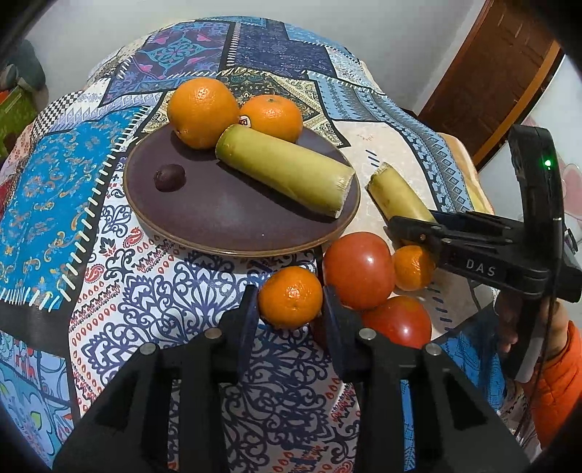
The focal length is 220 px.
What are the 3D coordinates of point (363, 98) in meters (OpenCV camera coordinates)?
(0.136, -0.261, 0.355)

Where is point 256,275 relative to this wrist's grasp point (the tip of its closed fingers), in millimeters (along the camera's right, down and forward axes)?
(-21, -10, 3)

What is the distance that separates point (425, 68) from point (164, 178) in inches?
89.92

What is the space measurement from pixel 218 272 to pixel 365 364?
0.096m

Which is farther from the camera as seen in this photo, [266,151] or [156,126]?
[156,126]

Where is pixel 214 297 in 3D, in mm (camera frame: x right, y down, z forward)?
(-44, 35, 119)

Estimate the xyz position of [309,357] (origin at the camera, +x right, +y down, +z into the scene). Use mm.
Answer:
(10, 69, 113)

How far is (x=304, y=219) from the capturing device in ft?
0.509

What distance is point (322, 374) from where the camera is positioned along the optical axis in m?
0.107

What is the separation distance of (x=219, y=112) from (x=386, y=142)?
0.701 ft

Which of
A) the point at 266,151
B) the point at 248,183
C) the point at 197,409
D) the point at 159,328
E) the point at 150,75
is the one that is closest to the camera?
the point at 197,409

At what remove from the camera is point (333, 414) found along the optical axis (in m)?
0.092

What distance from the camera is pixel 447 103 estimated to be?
4.528 ft

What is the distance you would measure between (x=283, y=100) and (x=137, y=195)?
0.510ft

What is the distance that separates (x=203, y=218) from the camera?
5.42 inches

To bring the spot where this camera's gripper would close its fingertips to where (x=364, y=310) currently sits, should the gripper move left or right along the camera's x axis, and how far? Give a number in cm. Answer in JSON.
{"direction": "right", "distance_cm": 4.2}

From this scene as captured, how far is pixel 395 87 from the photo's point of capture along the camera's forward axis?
151.8 centimetres

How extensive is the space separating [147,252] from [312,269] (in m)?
0.112

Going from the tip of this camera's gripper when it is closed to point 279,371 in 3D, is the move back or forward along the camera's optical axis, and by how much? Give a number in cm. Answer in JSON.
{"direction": "back", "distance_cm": 2.9}

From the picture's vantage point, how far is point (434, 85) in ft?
4.733

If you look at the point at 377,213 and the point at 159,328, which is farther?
the point at 377,213

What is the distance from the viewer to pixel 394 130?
27.7 centimetres

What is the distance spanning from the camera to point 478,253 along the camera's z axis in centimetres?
9.6

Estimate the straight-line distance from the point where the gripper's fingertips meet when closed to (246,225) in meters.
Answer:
0.052

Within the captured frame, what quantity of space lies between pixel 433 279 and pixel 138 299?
231 millimetres

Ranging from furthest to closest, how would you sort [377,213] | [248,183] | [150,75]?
[150,75], [377,213], [248,183]

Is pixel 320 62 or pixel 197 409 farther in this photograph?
pixel 320 62
